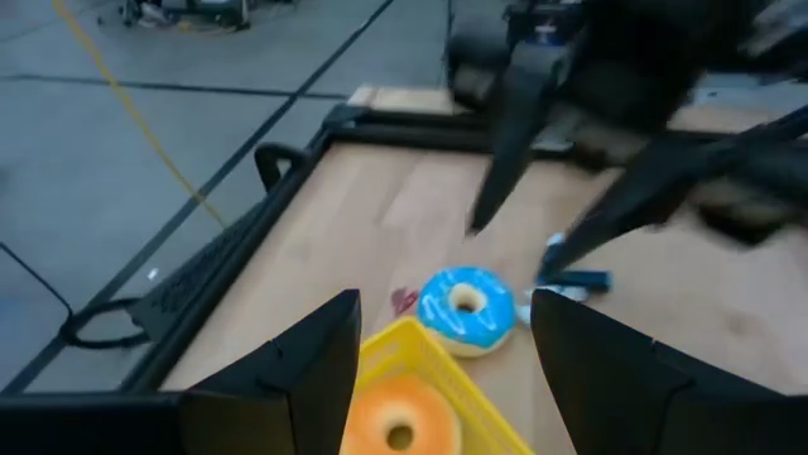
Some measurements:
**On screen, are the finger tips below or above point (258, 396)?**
The finger tips appear above point (258, 396) in the photo.

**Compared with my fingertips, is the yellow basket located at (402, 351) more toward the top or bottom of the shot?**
The yellow basket located at (402, 351) is nearer the bottom of the shot than the fingertips.

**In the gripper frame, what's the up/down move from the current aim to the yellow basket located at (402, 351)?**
Shift 5.3 inches down to line up.

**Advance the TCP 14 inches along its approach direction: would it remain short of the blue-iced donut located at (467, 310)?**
No

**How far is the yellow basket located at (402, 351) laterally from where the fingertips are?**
From here, 0.6 inches left.

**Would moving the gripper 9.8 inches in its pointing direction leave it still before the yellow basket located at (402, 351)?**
No

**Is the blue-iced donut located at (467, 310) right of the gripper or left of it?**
Right, no doubt.

